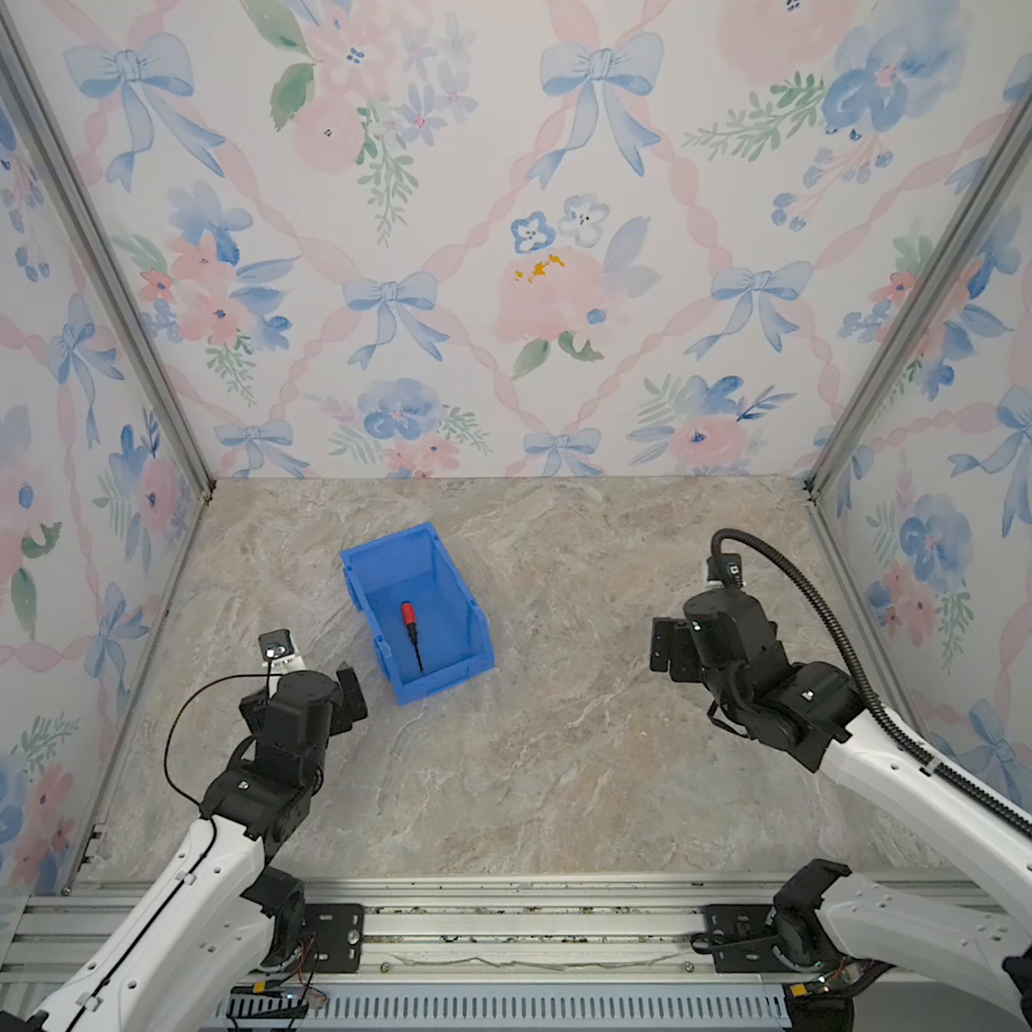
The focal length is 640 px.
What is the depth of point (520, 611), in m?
1.049
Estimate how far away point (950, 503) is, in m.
0.921
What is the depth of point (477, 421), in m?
1.165
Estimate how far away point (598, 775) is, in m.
0.884
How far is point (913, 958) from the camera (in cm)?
53.8
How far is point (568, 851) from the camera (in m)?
0.821
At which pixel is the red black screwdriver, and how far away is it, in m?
(409, 614), 1.023 m
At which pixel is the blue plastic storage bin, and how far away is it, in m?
(414, 564), 1.051 m
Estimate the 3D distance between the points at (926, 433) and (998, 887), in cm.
74.6
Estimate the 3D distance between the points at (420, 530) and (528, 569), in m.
0.209
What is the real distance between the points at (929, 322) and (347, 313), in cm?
87.7
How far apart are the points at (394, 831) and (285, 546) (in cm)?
52.7
